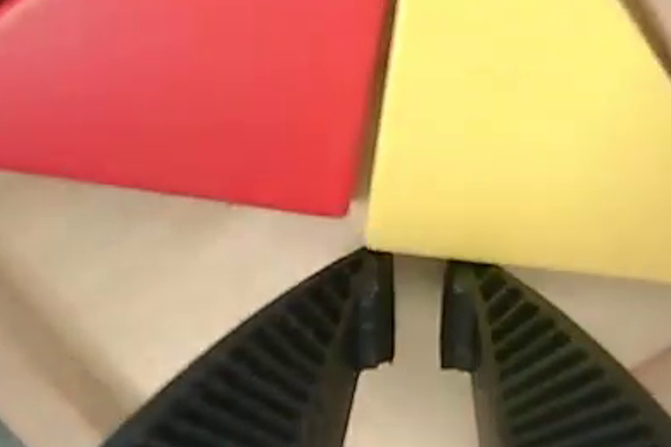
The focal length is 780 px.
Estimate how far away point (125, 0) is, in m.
0.100
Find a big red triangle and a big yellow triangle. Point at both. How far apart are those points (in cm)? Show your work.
Big red triangle: pixel (195, 45), depth ≈ 10.2 cm
Big yellow triangle: pixel (539, 130), depth ≈ 11.0 cm
Offset in the image plane ≈ 4.7 cm
Depth offset = 11.0 − 10.2 = 0.8 cm
Straight-line distance = √(offset in the image plane² + depth offset²) = √(4.7² + 0.8²) = 4.8 cm
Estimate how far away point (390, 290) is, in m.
0.114
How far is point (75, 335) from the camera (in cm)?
12.0
